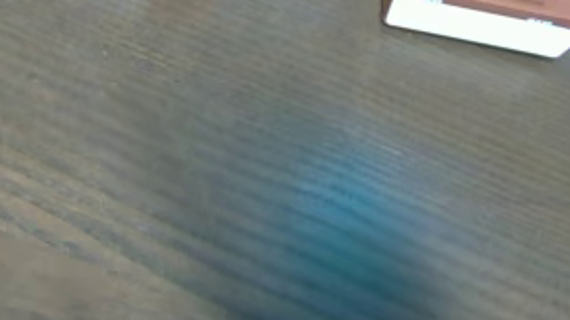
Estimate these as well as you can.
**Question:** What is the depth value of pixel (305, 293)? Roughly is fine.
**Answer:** Somewhere near 196mm.

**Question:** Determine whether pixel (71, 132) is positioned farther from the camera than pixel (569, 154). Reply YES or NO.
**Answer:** NO

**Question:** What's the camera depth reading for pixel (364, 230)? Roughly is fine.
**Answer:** It's about 213mm away.

